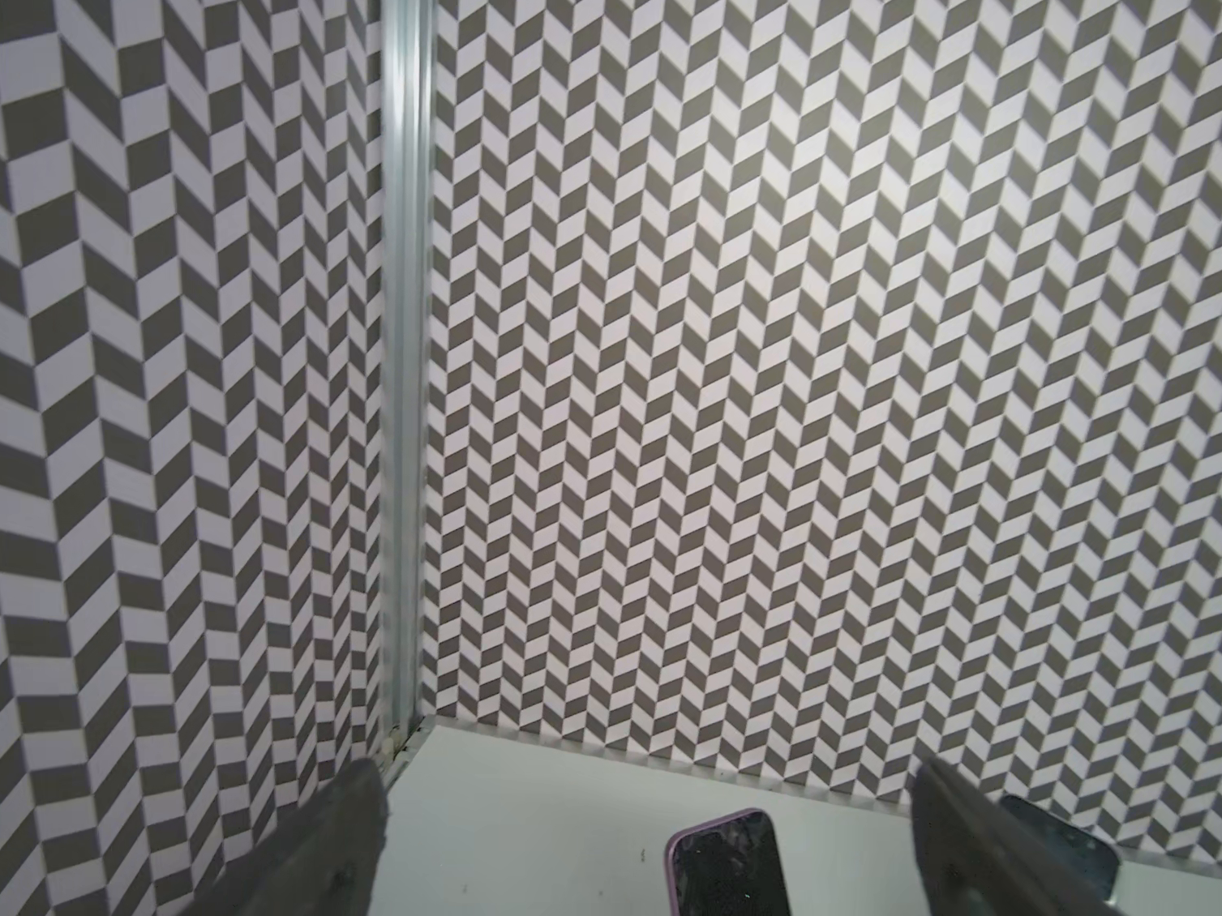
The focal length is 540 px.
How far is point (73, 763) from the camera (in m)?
0.261
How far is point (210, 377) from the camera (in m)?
0.314
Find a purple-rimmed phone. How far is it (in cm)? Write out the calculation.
Location: (726, 866)
Opposite edges: (668, 878), (780, 860)
Size in pixels = √((780 − 668)² + (878 − 860)²) = 113 px
True size ≈ 6.5 cm
Distance = focal length × true size ÷ size in pixels = 540 × 6.5 ÷ 113 = 31.1 cm
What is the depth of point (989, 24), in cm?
41.5
